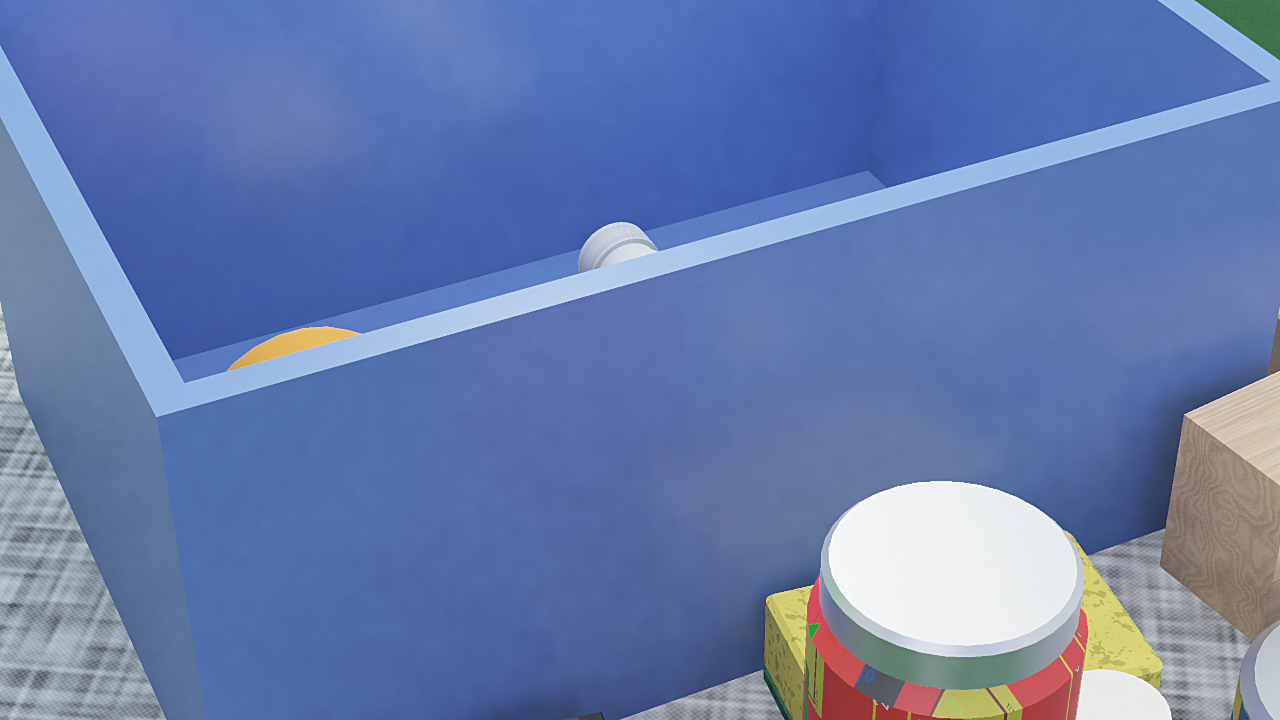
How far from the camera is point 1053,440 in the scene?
0.789 m

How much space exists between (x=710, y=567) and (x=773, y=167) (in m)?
0.297

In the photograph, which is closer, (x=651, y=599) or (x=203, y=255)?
(x=651, y=599)

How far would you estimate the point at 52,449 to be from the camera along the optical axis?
0.860 meters

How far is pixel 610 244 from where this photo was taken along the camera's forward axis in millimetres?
905

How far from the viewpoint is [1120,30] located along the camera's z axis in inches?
32.53

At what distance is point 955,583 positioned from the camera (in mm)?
593

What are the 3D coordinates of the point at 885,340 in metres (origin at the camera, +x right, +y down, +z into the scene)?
(0.075, -0.006, 0.728)

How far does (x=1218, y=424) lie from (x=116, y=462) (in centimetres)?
35.4

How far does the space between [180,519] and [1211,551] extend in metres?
0.353

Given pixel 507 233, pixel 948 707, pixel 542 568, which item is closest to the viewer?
pixel 948 707

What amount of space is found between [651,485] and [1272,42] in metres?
1.864

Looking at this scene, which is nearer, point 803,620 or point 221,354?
point 803,620

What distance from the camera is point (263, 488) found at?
651 millimetres

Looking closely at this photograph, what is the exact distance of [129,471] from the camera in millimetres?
695

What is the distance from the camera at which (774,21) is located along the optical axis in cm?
96.2

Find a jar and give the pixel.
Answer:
(945, 610)

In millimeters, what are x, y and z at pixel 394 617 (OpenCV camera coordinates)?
(-72, 76, 700)
